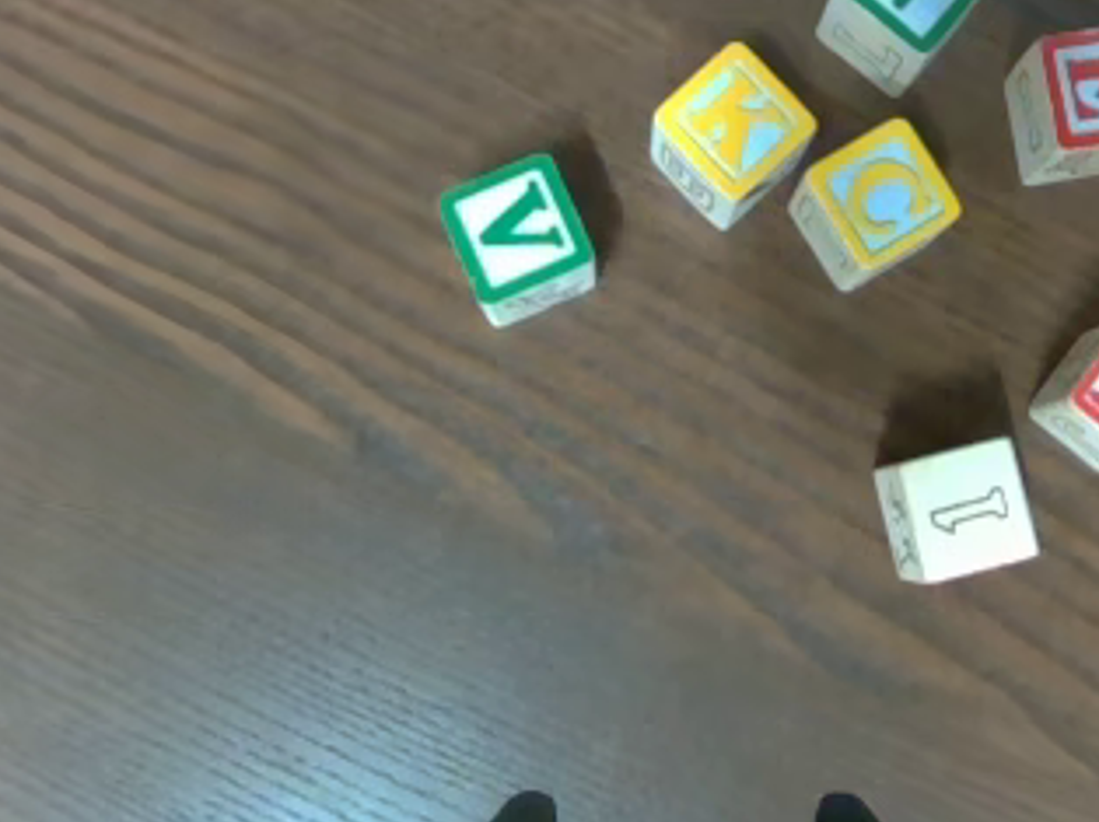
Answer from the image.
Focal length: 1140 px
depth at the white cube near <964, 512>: 27.7 centimeters.
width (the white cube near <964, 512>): 3.5 centimeters.
